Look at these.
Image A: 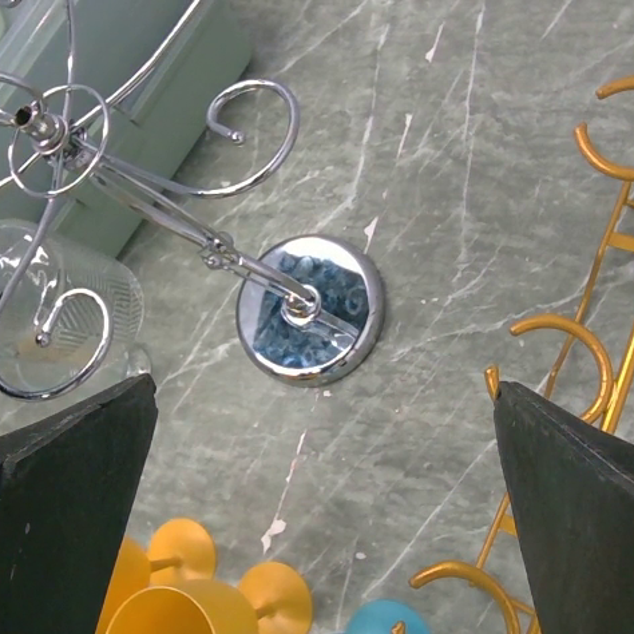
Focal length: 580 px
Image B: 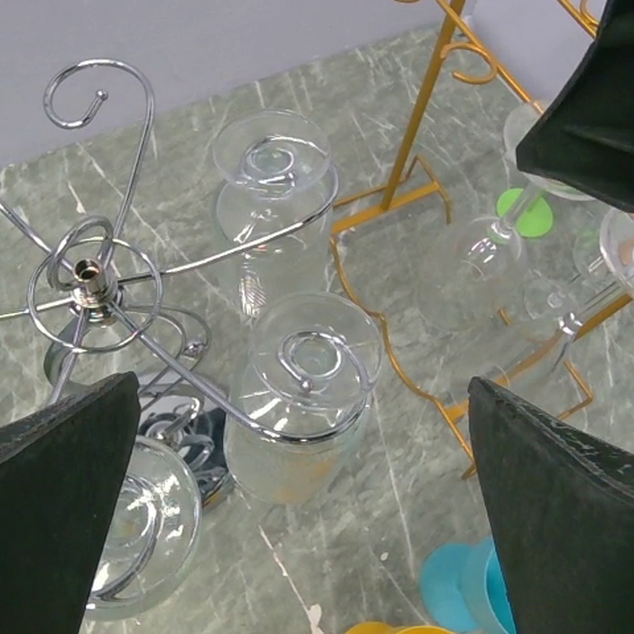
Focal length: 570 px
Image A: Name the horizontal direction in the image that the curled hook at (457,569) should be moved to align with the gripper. left
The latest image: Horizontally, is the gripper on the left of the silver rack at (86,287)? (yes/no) no
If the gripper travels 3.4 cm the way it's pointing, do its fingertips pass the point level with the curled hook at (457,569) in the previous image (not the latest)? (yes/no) no
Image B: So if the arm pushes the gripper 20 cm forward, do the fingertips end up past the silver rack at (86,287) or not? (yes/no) yes
